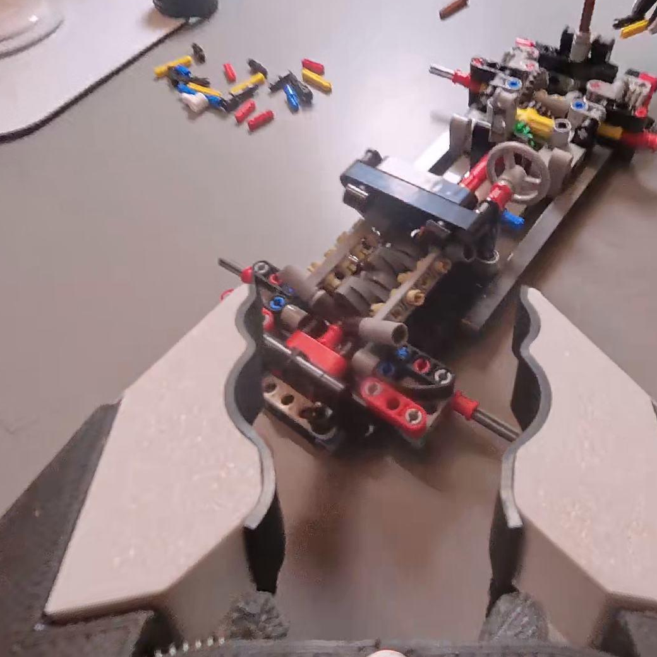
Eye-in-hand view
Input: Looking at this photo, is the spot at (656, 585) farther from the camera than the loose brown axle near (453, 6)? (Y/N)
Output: N.
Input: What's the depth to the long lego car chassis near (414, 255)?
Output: 0.171 m.
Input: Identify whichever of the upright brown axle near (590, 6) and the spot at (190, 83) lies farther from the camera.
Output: The spot at (190, 83).
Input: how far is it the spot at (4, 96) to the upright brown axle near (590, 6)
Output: 0.331 m.
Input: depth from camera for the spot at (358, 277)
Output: 0.174 m.
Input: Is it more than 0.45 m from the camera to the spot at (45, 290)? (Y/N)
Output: N.
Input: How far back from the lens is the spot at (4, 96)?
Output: 0.334 m.
